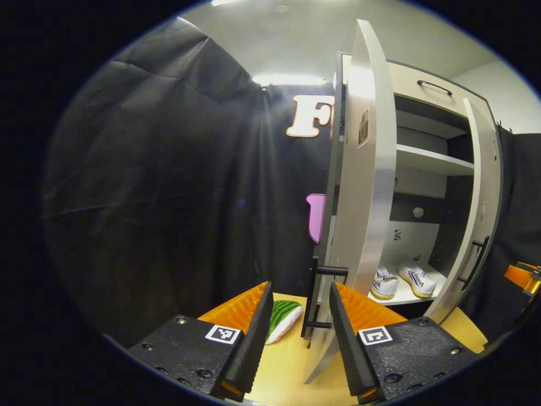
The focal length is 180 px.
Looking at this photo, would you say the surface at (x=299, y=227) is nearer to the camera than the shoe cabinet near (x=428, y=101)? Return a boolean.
False

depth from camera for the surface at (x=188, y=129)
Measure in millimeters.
446 millimeters

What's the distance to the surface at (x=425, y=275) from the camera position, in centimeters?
35.9 centimeters

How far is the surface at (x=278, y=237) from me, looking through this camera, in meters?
0.861 meters

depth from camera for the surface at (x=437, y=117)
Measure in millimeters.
274 millimeters

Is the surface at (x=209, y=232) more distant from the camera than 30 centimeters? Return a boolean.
True

